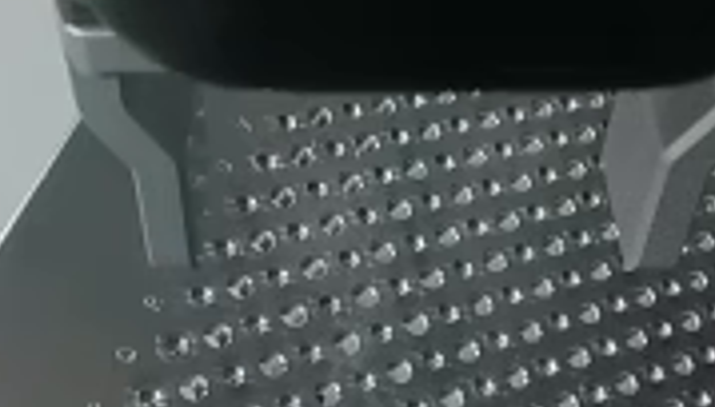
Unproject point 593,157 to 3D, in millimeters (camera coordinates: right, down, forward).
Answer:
(94, -18, 489)

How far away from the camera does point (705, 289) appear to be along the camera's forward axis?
477mm

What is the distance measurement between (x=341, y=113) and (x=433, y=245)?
60 millimetres

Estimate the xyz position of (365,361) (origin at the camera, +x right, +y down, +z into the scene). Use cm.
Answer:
(0.3, 5.2, 40.0)

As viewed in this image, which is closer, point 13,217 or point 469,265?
point 13,217

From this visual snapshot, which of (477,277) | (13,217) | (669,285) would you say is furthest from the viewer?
(669,285)

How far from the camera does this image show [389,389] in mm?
398

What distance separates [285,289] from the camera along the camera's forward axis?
1.316 feet

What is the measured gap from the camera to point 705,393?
0.452 meters

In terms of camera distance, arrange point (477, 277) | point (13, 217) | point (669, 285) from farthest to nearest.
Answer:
1. point (669, 285)
2. point (477, 277)
3. point (13, 217)

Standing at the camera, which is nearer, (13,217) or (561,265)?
(13,217)

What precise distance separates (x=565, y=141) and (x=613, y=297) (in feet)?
0.222

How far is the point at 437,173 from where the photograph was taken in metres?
0.452

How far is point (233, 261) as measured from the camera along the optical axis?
39.9cm

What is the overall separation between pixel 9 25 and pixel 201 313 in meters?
0.126

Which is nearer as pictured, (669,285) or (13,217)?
(13,217)

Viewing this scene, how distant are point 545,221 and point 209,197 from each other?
0.133 m

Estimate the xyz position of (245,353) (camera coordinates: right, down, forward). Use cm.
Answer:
(-3.6, 4.8, 38.4)

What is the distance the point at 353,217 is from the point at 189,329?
0.253ft

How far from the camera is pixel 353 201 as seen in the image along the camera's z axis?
0.430 metres

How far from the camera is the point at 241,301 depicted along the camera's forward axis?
1.288 feet

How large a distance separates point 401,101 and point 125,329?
0.148 meters

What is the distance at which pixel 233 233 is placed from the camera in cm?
40.4
